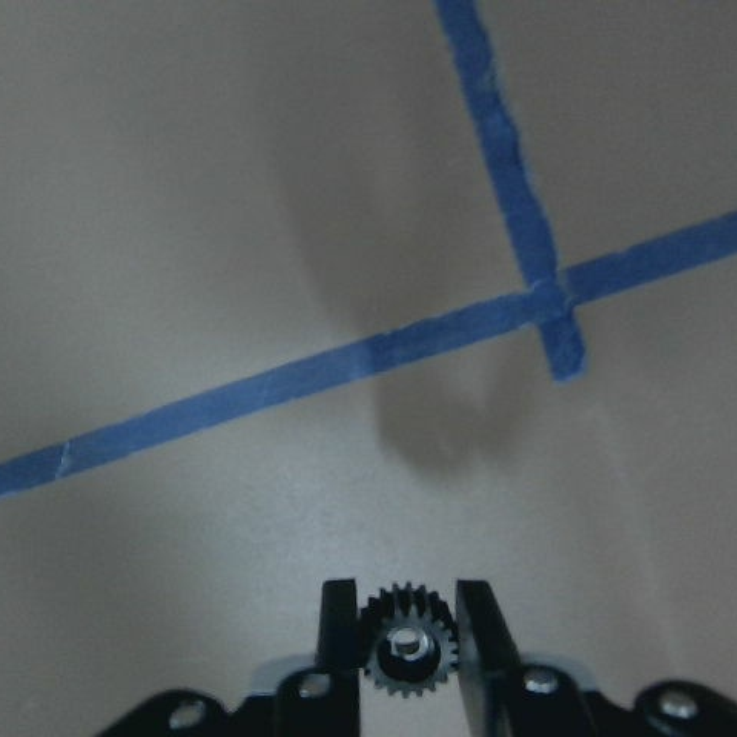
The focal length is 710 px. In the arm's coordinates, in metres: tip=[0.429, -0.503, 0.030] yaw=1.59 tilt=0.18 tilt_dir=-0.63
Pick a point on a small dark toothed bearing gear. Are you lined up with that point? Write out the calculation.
Small dark toothed bearing gear: pixel (409, 628)
Going straight down, the gripper lands at: (407, 630)
Error right in the picture: about 0.001 m
Error up in the picture: about 0.005 m
Picture right, in the arm's axes = (cos(yaw), sin(yaw)) = (cos(1.59), sin(1.59)) = (-0.019, 1.000)
Picture up, in the arm's axes = (-sin(yaw), cos(yaw)) = (-1.000, -0.019)
Move = error right * picture right + error up * picture up = 0.001 * (-0.019, 1.000) + 0.005 * (-1.000, -0.019) = (-0.005, 0.001) m
Goal = tip + move = (0.429, -0.503) + (-0.005, 0.001) = (0.424, -0.502) m
Distance to move = sqrt((-0.005)^2 + 0.001^2) = 0.005 m
Lined up (within 0.02 m)? 0.005 < 0.02, so yes
